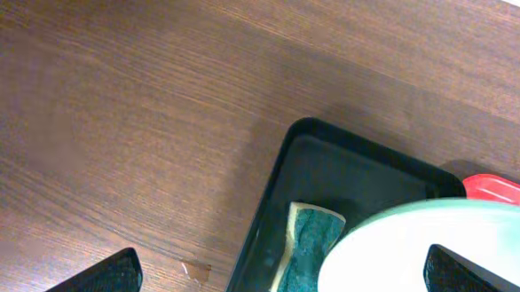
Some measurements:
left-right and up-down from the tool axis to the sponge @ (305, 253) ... Right 2.0 cm, down 12.9 cm
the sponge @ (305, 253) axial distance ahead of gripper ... 13.8 cm
